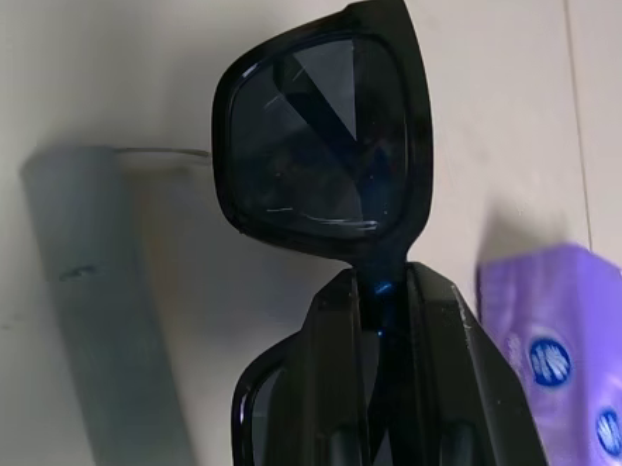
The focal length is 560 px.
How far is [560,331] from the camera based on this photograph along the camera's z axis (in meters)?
0.26

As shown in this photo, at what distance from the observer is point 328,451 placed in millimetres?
79

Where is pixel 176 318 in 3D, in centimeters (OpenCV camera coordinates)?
(-4.6, 3.0, 19.2)

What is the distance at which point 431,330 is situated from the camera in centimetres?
10.1

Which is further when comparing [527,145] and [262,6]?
[527,145]

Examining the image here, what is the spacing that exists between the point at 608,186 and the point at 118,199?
42.4cm

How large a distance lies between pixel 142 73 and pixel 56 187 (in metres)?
0.06

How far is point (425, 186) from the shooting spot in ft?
0.41

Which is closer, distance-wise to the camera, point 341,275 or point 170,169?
point 341,275

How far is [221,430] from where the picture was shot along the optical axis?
19.4 cm

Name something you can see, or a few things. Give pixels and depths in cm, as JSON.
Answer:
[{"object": "black sunglasses", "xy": [318, 133], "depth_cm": 13.0}]

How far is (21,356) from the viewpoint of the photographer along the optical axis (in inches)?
6.39

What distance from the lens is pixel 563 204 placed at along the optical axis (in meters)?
0.40

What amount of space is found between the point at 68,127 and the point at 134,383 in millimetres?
85

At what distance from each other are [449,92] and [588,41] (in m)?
0.25

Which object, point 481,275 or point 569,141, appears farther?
point 569,141

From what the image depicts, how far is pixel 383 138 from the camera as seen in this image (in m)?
0.13

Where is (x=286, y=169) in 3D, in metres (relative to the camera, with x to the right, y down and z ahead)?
(-0.006, -0.014, 0.129)
